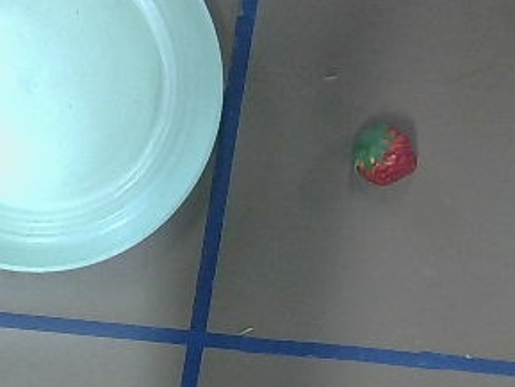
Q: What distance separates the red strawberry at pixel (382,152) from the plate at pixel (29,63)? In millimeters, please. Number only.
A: 192
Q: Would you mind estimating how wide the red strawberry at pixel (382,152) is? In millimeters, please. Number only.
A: 30
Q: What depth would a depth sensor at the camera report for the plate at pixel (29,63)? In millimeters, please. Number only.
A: 442
